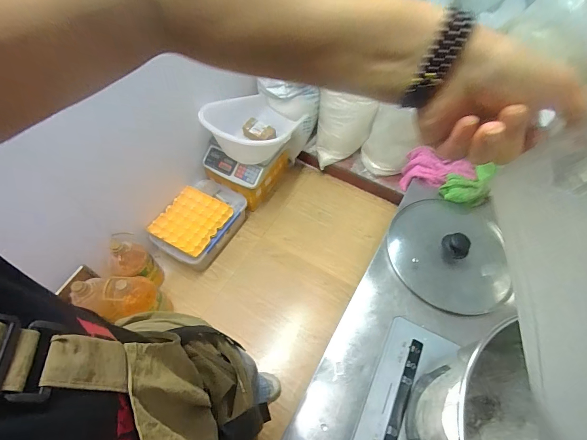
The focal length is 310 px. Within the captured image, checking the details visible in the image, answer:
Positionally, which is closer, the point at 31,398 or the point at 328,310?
the point at 31,398

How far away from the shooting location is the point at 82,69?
0.220 m

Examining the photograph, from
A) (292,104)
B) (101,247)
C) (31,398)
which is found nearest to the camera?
(31,398)

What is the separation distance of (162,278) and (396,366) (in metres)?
1.200

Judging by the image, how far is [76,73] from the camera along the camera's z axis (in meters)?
0.224

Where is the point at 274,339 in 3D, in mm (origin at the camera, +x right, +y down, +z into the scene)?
(-82, 524, 1379)

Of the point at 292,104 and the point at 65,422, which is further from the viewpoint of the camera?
the point at 292,104

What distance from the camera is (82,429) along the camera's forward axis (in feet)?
0.559

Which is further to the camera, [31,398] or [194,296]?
[194,296]

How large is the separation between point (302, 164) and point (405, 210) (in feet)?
3.532

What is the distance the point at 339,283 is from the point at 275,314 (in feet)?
1.098

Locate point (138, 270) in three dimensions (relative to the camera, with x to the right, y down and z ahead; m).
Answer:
(-0.634, 0.208, 1.289)

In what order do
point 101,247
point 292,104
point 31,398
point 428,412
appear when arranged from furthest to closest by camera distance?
point 292,104 > point 101,247 > point 428,412 > point 31,398

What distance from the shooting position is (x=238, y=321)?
142.0cm

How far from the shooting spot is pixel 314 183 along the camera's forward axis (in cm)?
177.3

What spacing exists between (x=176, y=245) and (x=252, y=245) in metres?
0.375

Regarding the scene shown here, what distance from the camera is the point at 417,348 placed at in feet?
1.824

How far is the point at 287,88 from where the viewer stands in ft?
4.855

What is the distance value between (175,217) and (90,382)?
1.349m

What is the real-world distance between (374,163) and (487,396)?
4.285 ft

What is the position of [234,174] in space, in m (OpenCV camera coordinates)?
(-0.280, -0.218, 1.495)

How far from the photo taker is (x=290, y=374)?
1309mm

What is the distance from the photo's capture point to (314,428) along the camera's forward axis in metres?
0.533
